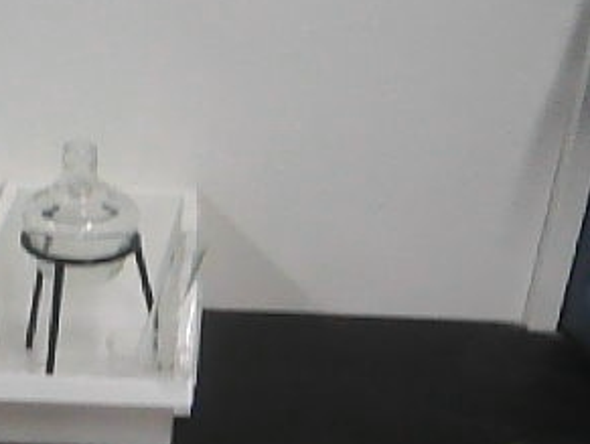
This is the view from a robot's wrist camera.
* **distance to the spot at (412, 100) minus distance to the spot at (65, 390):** 0.189 m
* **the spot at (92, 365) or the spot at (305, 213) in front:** the spot at (92, 365)
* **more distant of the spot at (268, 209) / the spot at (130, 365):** the spot at (268, 209)
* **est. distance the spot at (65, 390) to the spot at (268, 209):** 0.271 m
